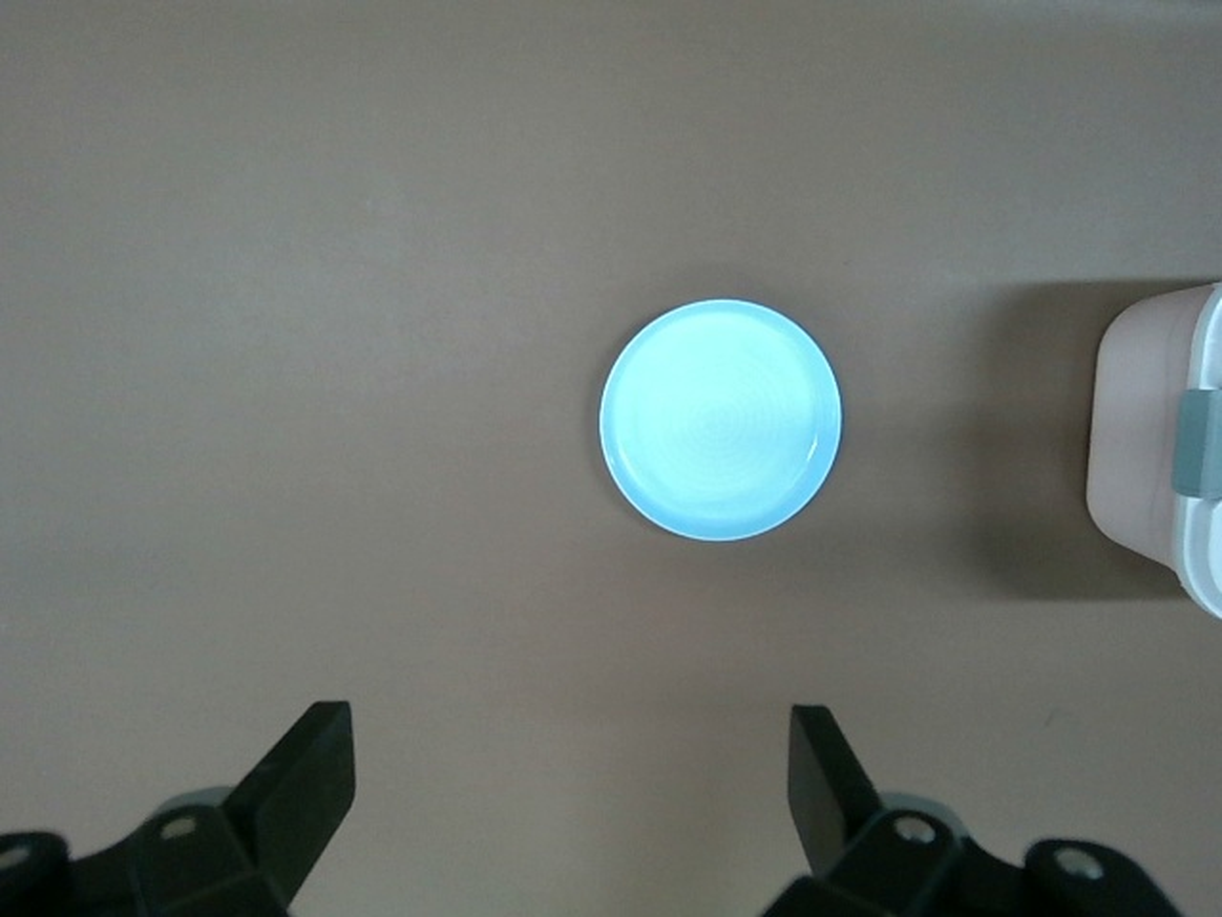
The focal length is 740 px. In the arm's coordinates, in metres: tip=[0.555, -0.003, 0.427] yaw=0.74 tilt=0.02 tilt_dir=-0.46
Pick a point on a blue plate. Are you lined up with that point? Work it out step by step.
Blue plate: at (718, 419)
Going straight down, the gripper lands at: (600, 486)
Error right in the picture ≈ 0.094 m
Error up in the picture ≈ 0.052 m
Picture right, in the arm's axes = (cos(yaw), sin(yaw)) = (cos(0.74), sin(0.74)) = (0.738, 0.674)
Picture up, in the arm's axes = (-sin(yaw), cos(yaw)) = (-0.674, 0.738)
Move = error right · picture right + error up · picture up = 0.094 · (0.738, 0.674) + 0.052 · (-0.674, 0.738) = (0.034, 0.102) m
New position = tip + move = (0.555, -0.003) + (0.034, 0.102) = (0.589, 0.099) m
Length of the move = √(0.034² + 0.102²) = 0.108 m
Lined up (within 0.02 m)? 0.108 ≥ 0.02, so no
